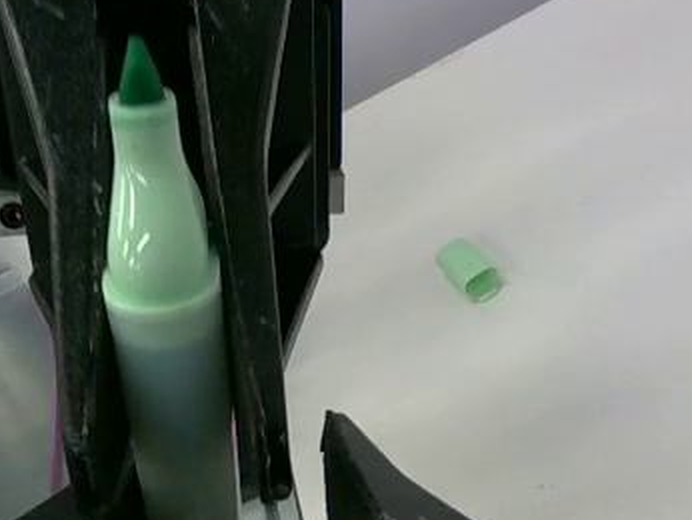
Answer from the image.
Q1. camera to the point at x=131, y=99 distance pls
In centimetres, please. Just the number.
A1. 8.9

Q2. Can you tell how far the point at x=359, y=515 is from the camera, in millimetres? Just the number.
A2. 103

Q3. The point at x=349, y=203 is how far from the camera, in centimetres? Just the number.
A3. 61.4

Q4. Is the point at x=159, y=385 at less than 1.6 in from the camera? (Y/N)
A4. N

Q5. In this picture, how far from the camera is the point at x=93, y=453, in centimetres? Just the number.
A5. 9.1

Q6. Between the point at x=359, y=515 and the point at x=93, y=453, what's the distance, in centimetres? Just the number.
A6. 3.6

